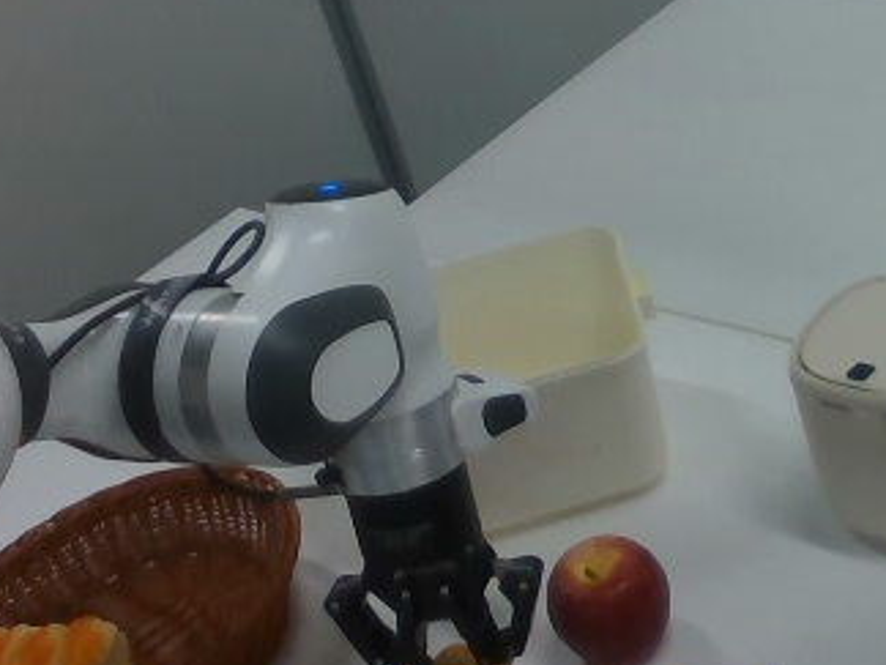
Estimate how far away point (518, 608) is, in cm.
101.7
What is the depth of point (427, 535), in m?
0.981
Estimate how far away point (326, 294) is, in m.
0.884
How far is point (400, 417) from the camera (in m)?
0.948
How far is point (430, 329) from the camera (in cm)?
96.3
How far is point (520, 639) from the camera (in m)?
1.025
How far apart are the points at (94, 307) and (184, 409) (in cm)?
9.5
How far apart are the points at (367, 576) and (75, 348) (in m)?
0.242
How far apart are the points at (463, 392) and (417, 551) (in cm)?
9.8
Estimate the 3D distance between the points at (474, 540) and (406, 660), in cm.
9.9
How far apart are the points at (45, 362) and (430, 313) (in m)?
0.213
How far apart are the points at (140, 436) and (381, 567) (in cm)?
17.5
